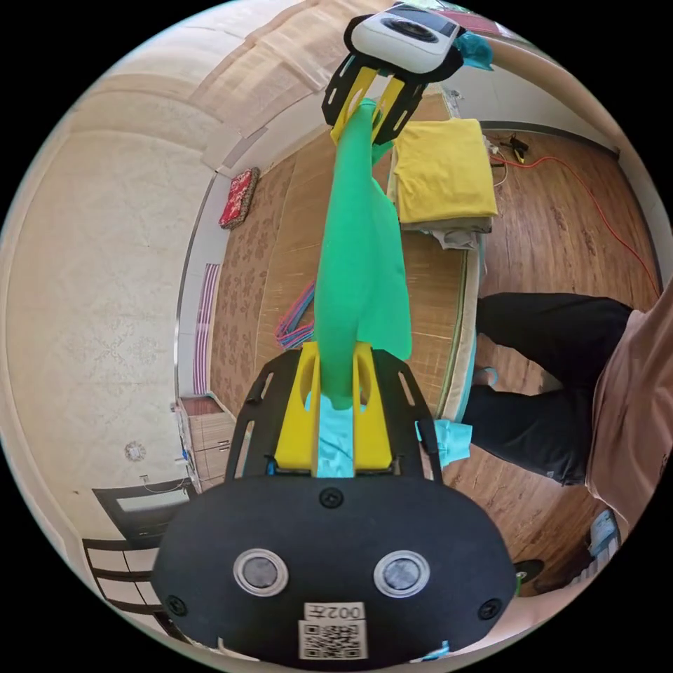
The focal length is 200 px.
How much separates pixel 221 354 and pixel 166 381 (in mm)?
660

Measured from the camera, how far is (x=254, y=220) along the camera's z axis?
4.186 ft

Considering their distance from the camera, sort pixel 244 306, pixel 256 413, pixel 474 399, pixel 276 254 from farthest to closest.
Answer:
pixel 244 306 → pixel 276 254 → pixel 474 399 → pixel 256 413

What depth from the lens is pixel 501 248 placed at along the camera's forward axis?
29.87 inches

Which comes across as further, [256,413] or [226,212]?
[226,212]

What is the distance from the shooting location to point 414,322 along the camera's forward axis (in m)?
0.546

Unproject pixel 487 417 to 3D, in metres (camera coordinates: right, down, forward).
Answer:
(0.386, 0.196, 0.415)

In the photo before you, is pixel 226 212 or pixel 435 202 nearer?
pixel 435 202

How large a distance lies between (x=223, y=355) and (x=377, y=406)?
5.571 ft

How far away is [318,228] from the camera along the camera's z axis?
0.821 meters

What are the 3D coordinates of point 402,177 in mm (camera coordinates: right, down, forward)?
(151, -407, 374)

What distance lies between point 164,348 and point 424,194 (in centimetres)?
207.6

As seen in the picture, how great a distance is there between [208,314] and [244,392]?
957 mm

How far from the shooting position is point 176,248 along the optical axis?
1.278 meters

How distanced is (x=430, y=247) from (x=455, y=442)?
0.555 meters

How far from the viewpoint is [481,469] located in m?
0.760

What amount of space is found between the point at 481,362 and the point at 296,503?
109.8cm

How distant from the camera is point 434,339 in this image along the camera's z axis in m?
0.509

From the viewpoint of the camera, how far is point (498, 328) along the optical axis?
39.7 cm

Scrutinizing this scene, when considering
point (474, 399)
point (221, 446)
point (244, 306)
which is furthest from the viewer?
point (221, 446)

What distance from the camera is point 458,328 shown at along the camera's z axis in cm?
46.4

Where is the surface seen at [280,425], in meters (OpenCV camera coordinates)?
(-0.024, 0.033, 0.073)

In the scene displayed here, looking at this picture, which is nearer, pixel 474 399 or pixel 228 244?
pixel 474 399
